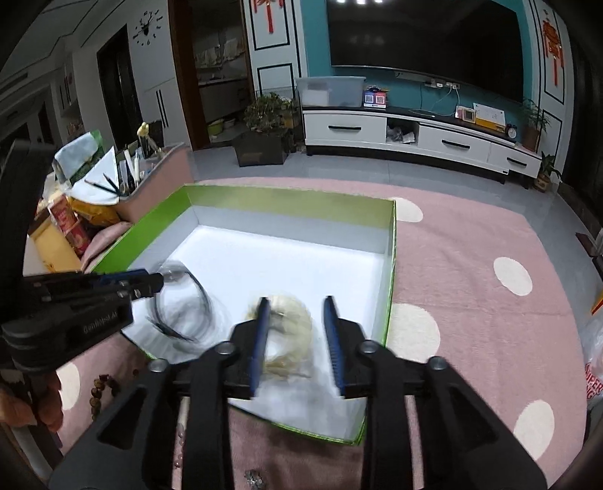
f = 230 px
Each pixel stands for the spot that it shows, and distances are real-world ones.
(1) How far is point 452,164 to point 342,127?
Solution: 89.2 cm
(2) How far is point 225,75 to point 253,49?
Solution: 219.0 cm
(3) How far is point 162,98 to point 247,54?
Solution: 121.8 cm
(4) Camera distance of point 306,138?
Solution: 163.1 cm
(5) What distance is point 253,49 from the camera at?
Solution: 144.6 cm
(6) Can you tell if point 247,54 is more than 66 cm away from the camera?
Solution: yes
